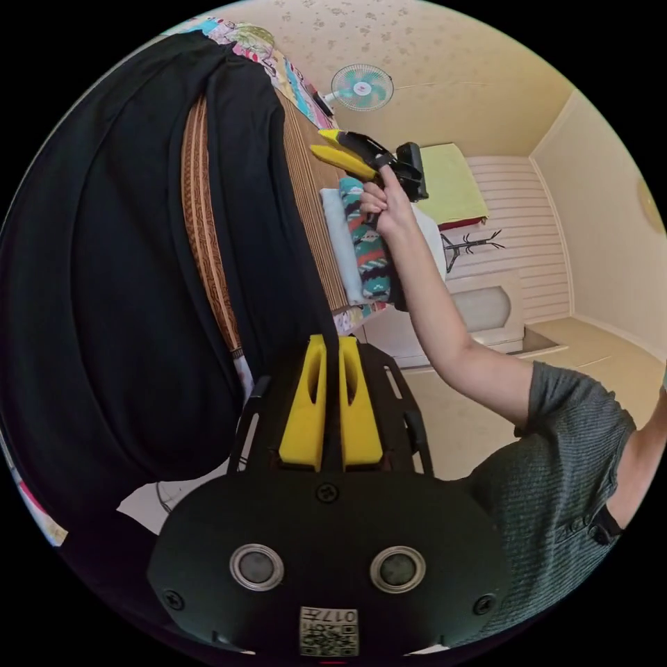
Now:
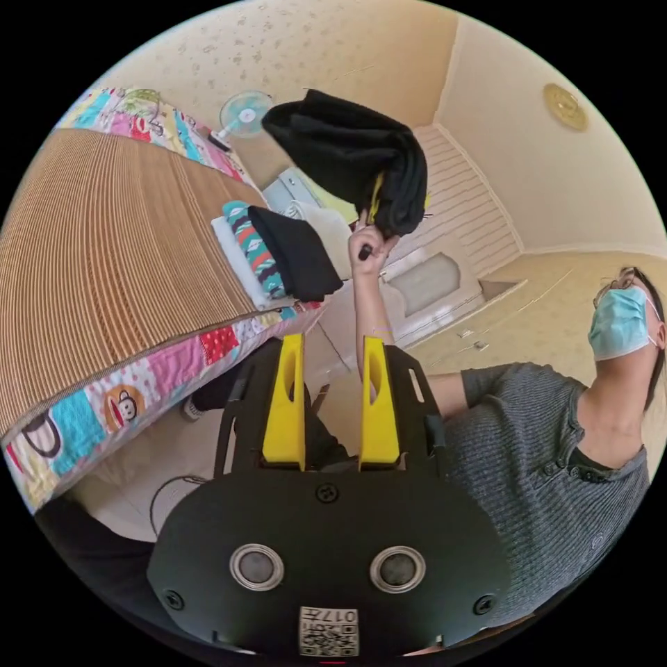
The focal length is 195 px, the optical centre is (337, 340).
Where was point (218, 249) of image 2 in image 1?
[325, 225]
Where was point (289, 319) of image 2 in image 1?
[366, 318]
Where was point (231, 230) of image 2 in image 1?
[344, 209]
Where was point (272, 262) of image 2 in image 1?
[385, 263]
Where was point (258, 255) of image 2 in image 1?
[372, 249]
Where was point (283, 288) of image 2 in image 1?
[389, 294]
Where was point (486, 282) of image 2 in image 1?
[530, 331]
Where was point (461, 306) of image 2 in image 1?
[500, 345]
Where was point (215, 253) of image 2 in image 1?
[323, 229]
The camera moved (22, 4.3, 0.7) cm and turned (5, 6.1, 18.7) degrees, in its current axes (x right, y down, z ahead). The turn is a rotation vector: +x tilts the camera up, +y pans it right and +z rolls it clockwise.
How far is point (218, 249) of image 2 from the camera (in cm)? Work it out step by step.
Match in image 1: (325, 225)
Lens distortion: too large to triangulate
Depth by eye ~ 59.5 cm
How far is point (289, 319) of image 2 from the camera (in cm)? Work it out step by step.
Match in image 1: (366, 318)
Lens distortion: small
With the camera's turn undone = (366, 318) rotated by (-5, -6.1, -18.7) degrees = (340, 330)
Shift in x = 340 - 289 = 51 px
Pixels from centre = 340 - 337 = 3 px
Depth = (focal length * move right - pixels from centre * move ahead) / shift = (195 * 22 - 3 * 0.7) / 51 = (4290 - 2.1) / 51 = 4287.9 / 51 = 84.1 cm
